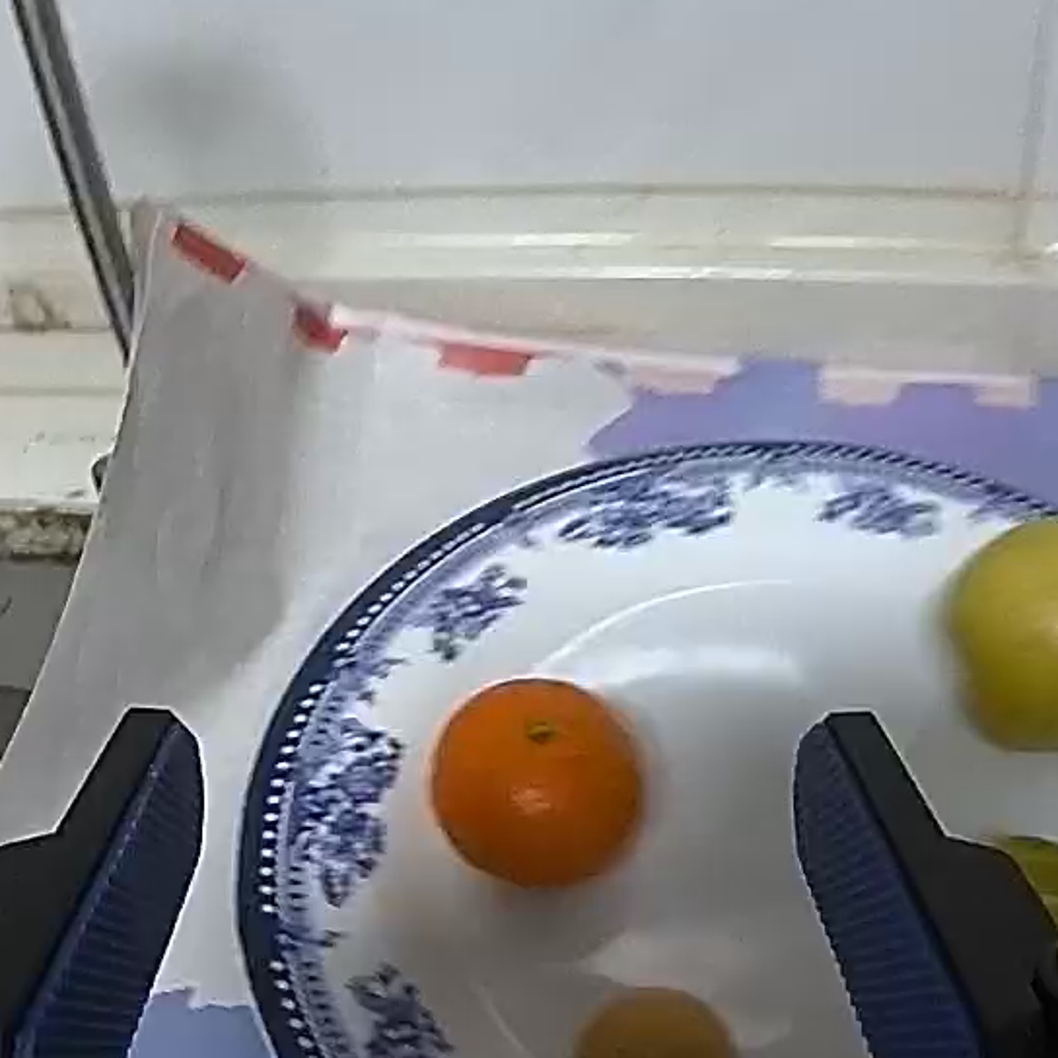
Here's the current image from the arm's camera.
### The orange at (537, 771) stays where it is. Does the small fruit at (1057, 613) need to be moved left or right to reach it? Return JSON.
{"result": "left"}

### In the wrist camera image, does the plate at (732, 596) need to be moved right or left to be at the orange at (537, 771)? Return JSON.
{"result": "left"}

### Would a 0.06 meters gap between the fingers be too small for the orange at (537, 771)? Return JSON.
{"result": false}

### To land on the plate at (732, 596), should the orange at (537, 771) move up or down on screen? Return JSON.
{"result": "up"}

